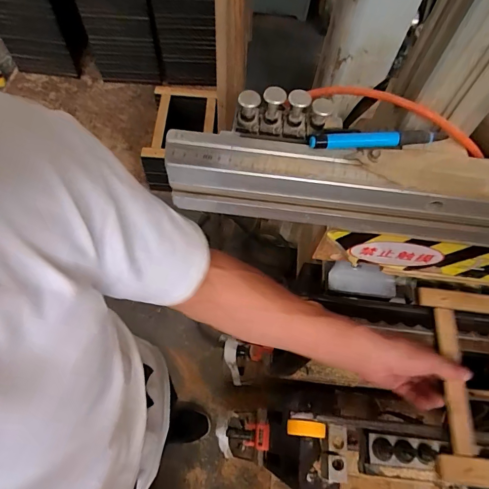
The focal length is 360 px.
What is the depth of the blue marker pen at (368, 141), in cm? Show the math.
Edge pixels: (307, 142), (446, 137)
True size across the line of sight ≈ 12.4 cm
Size in the image = √((446 - 307)² + (142 - 137)²) = 139 px
Depth = focal length · true size / size in the image = 360 · 12.4 / 139 = 32.1 cm
